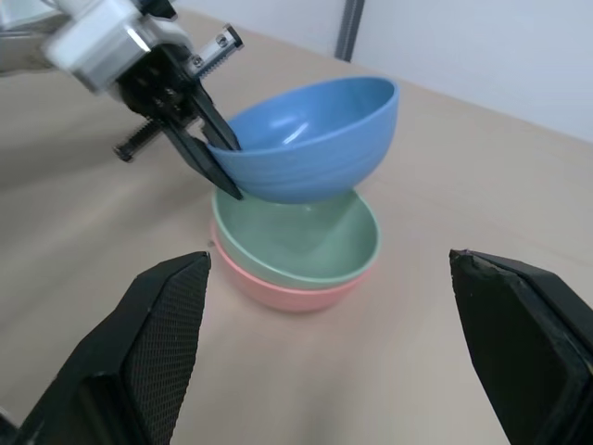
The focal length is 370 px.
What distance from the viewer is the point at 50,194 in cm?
34.8

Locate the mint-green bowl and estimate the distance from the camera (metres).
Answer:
(306,241), 0.324 metres

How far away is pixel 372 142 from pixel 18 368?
26.9cm

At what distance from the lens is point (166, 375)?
2.81 inches

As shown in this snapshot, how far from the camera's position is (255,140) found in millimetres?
320

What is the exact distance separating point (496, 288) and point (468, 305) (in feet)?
0.045

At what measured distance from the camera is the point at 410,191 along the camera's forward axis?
43.1cm

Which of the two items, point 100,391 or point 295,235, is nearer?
point 100,391

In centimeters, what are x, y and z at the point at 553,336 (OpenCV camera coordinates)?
(4.4, 1.9, 6.1)

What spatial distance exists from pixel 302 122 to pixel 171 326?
28.5cm

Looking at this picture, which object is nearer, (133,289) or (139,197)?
(133,289)

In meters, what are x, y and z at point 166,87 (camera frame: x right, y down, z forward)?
(-0.082, -0.088, 0.238)

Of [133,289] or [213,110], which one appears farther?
[213,110]

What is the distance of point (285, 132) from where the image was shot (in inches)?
13.08

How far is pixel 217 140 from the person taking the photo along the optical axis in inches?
10.42

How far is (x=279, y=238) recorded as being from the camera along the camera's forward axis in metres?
0.321

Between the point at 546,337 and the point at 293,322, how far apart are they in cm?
23.3

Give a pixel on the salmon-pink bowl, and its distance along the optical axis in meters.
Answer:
[279,292], 0.255 meters

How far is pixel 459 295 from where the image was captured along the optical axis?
94 millimetres
